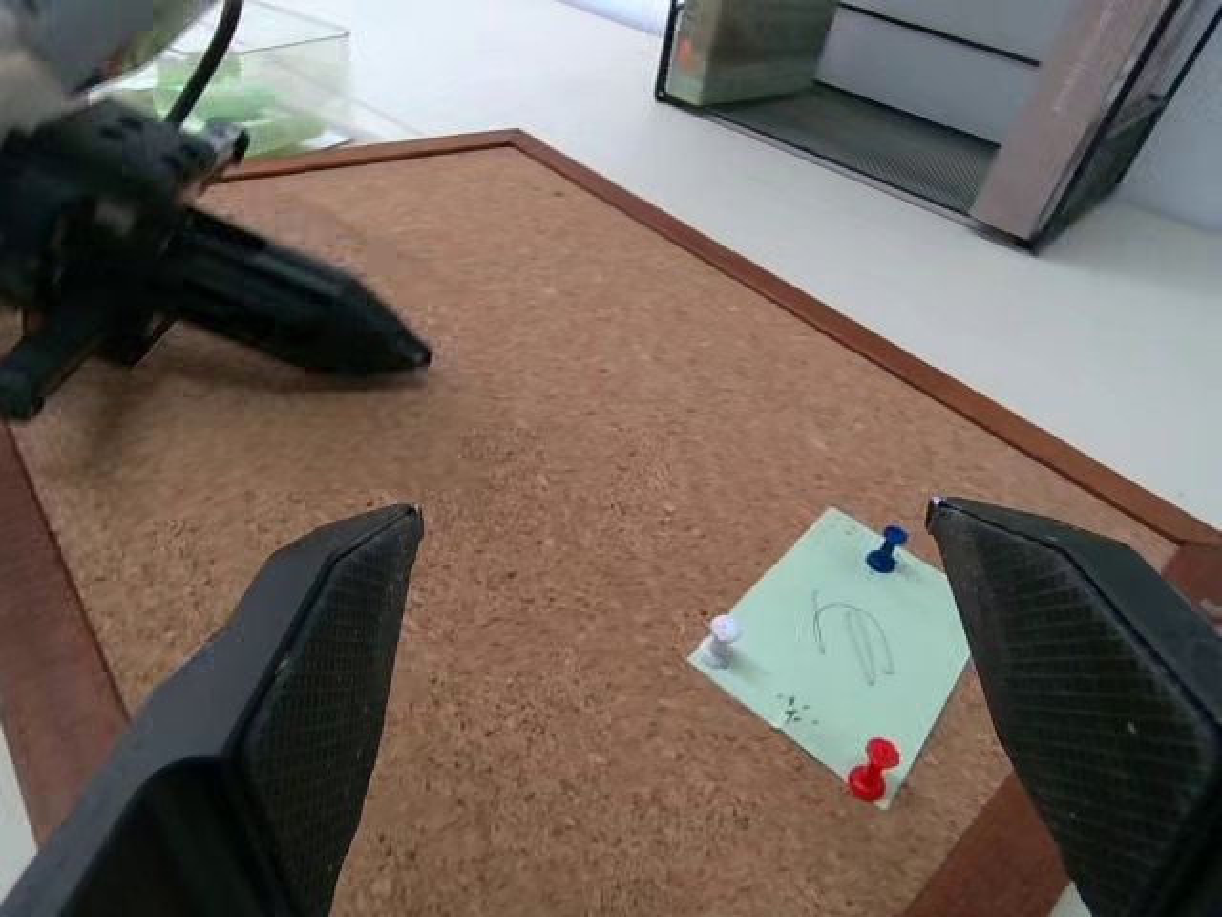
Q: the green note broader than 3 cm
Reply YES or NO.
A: YES
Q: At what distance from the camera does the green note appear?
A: Close to 17.4 cm.
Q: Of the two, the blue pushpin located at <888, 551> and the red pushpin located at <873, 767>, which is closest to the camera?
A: That's the red pushpin.
